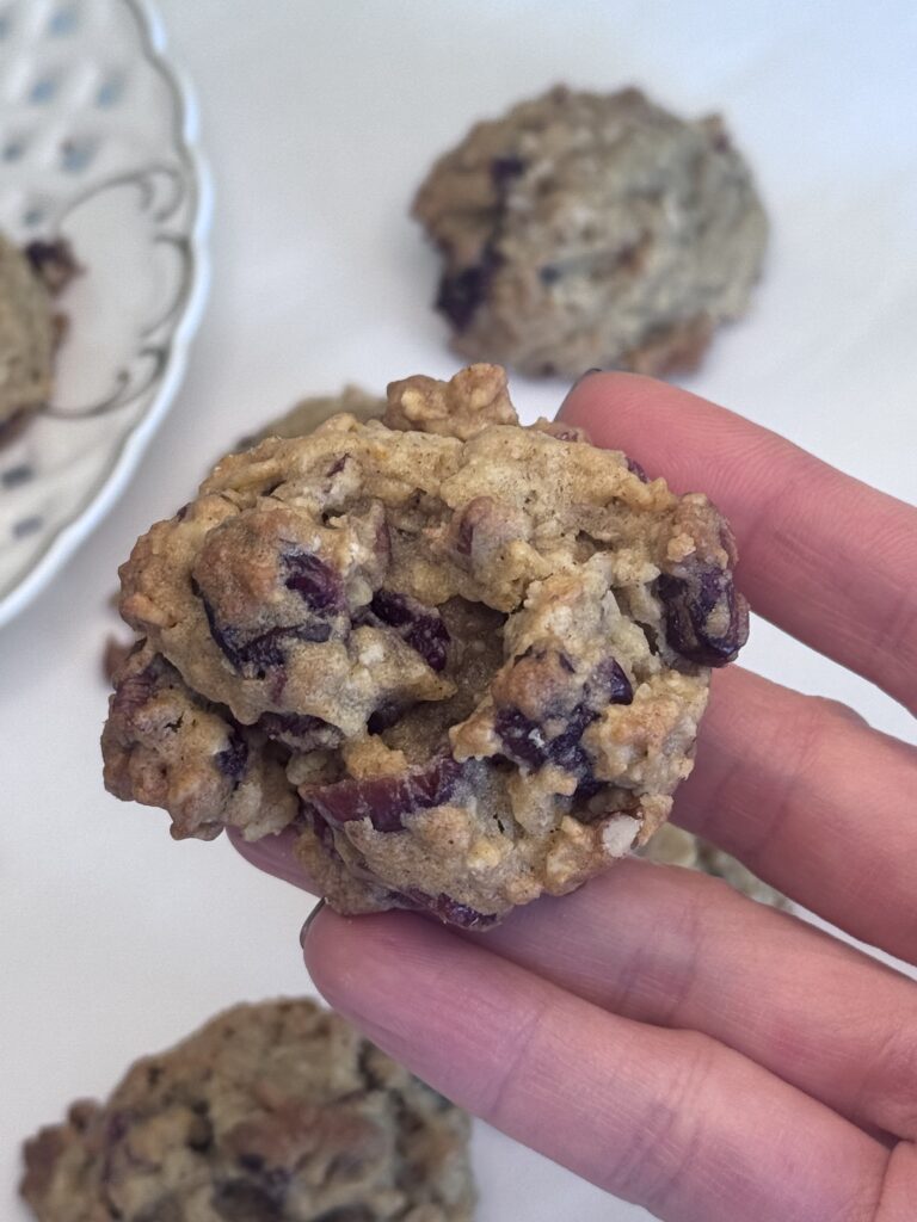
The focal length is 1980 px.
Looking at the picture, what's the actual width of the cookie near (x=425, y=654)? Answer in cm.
7.0 centimetres
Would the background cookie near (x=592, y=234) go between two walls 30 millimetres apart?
No
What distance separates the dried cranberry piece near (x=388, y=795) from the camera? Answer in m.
0.214 metres
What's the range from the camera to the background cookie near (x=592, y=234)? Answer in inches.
13.6 inches
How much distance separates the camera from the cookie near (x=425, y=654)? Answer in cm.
22.1 centimetres
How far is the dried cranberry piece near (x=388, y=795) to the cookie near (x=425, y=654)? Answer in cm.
1.7 centimetres
